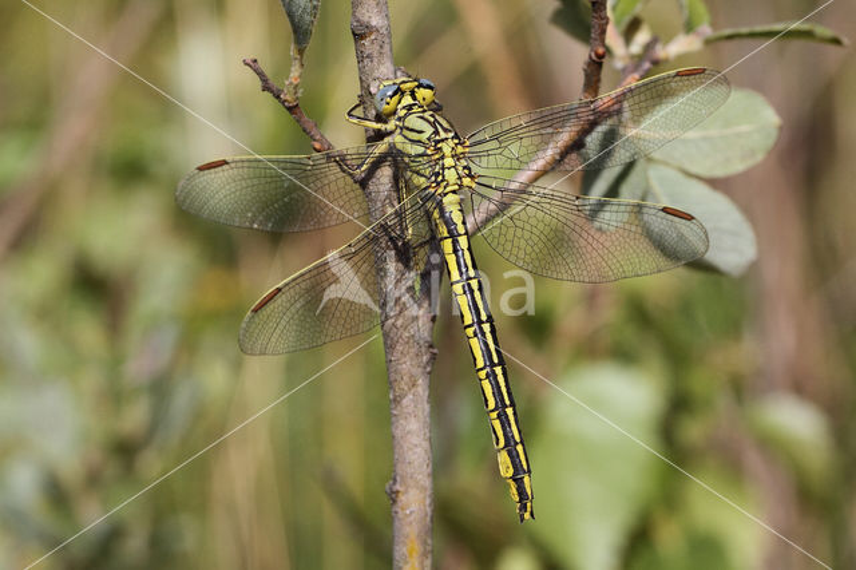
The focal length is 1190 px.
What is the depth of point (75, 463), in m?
0.19
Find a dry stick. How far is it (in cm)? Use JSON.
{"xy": [392, 305], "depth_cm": 13.2}
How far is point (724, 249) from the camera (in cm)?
14.8
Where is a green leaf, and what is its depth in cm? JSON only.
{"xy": [781, 34], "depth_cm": 14.1}
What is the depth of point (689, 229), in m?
0.15
